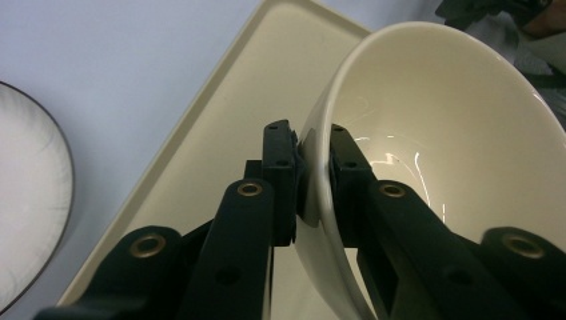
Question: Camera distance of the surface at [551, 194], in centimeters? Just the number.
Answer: 13.5

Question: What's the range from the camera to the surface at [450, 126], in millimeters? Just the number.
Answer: 171

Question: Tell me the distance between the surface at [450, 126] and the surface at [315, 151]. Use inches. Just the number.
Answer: 4.8

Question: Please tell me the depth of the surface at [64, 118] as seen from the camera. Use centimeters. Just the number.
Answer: 23.2

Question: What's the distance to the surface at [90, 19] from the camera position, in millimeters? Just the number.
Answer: 258

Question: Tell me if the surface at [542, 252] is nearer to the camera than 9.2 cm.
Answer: yes

